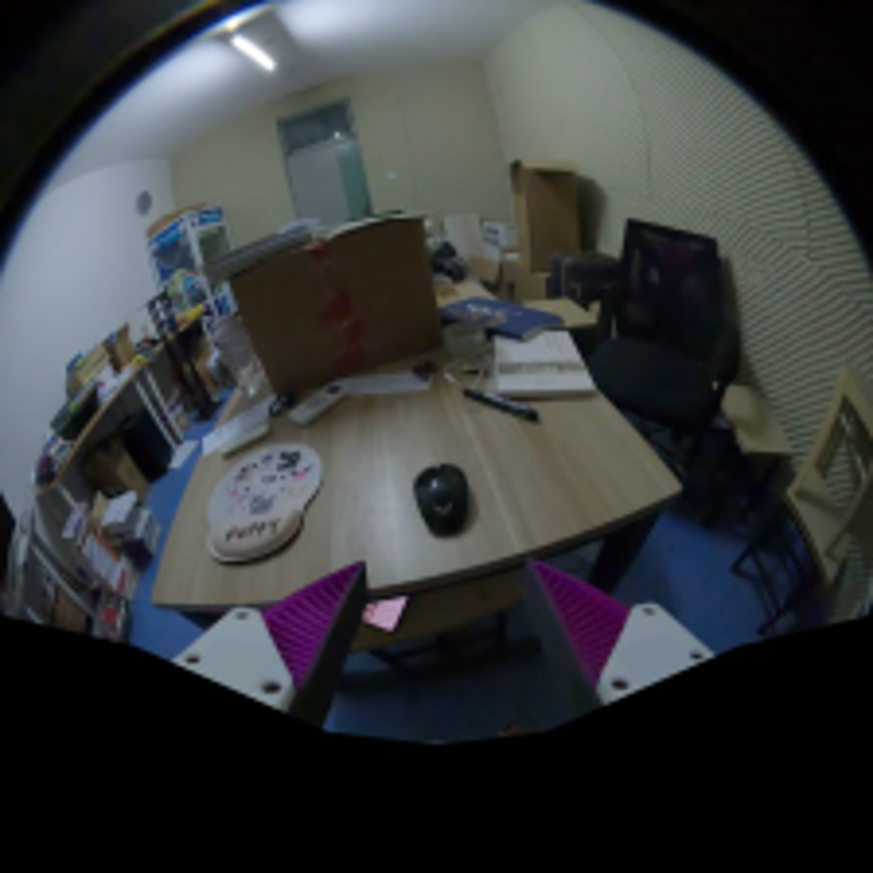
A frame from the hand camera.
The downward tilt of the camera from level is 39 degrees.
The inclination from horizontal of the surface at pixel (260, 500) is 1 degree.
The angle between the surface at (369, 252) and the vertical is 1 degree.
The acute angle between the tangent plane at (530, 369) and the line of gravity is 89 degrees.
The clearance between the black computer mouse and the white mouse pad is 15.9 cm.
